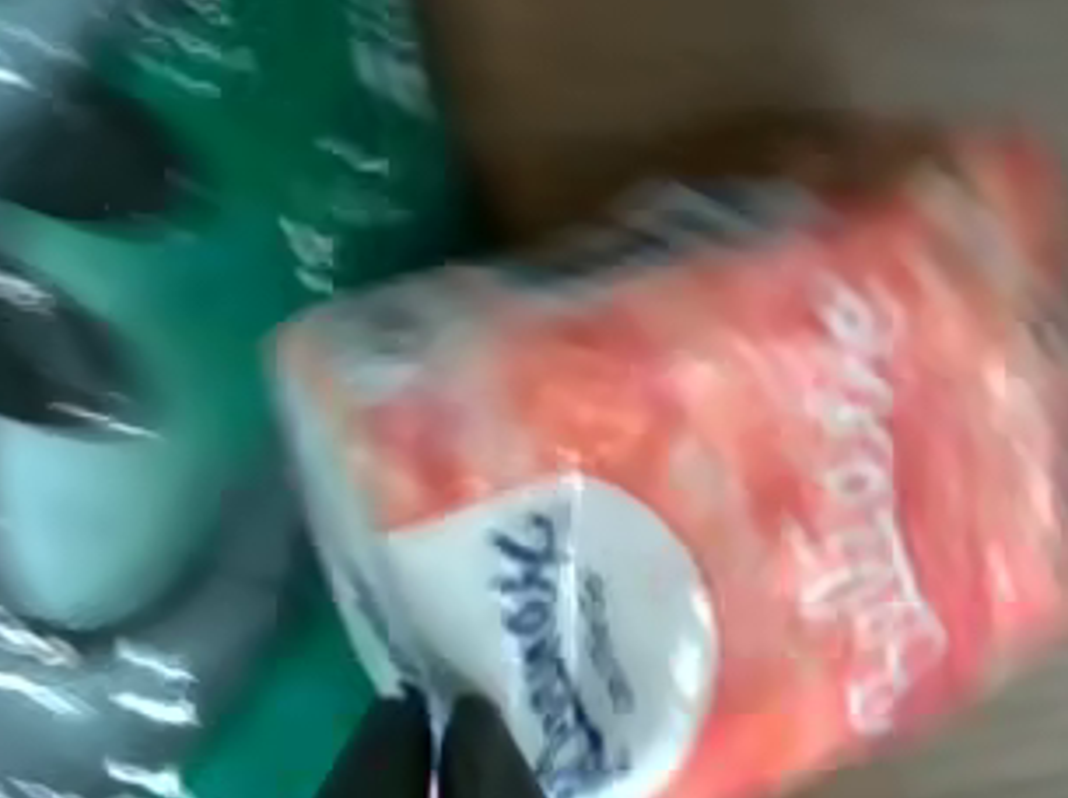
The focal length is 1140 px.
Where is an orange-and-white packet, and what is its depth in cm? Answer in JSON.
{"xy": [691, 442], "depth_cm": 9.5}
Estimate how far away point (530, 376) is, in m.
0.092
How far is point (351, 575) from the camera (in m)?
0.107
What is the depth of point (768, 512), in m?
0.099
